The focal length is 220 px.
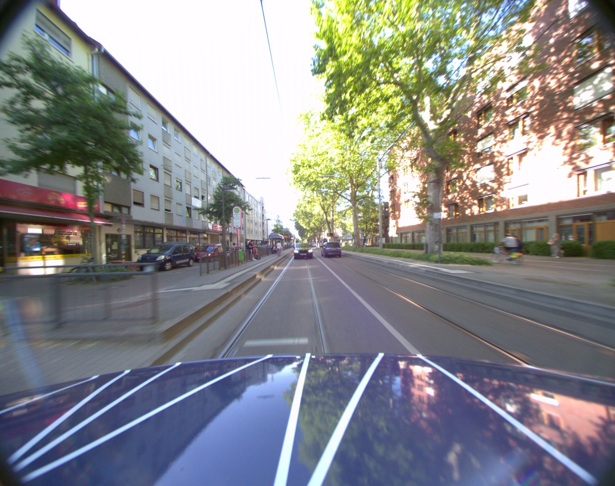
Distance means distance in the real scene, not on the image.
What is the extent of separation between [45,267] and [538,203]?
33500 millimetres

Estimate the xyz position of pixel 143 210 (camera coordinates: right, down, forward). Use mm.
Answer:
(-14233, -3006, 18571)

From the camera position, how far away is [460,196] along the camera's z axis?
2611 cm

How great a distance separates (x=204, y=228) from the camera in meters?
29.9

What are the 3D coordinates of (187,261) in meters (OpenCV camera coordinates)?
(-9.03, 1.21, 16.07)

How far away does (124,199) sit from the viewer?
16515mm

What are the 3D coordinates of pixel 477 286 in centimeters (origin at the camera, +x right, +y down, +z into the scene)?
(496, 121, 634)

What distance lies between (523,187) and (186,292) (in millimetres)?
26128

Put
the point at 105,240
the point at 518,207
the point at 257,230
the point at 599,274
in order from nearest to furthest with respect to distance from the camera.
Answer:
the point at 599,274
the point at 105,240
the point at 518,207
the point at 257,230

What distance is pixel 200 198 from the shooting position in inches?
1136

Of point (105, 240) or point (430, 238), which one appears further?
point (105, 240)

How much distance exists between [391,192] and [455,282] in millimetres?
42567

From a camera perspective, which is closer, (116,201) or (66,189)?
(66,189)

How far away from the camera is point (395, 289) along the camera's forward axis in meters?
7.56

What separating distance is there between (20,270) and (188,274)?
7.18 metres

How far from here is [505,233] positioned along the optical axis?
20.5 meters

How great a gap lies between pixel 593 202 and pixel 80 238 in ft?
110

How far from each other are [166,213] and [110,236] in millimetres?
6767

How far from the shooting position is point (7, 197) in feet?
31.1

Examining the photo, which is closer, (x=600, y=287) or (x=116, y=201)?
(x=600, y=287)

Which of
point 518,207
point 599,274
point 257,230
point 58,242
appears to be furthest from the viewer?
point 257,230

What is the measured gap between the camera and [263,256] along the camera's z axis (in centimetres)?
2470

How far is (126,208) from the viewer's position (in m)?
17.0
